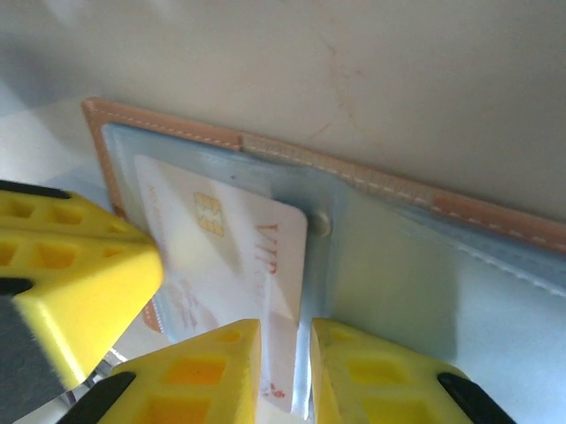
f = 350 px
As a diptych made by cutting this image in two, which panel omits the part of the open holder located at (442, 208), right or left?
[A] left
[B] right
A
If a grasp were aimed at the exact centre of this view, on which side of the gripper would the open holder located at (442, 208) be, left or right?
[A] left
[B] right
B
